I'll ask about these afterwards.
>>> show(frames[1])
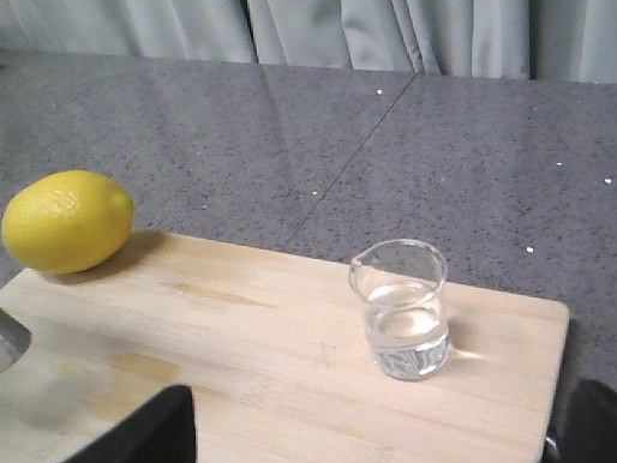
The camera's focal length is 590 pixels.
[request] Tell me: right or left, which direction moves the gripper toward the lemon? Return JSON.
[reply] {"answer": "left"}
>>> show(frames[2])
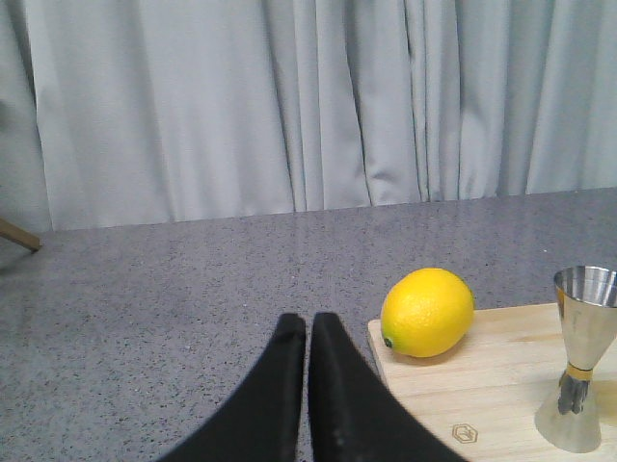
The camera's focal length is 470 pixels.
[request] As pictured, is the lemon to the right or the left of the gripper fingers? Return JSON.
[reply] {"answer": "right"}
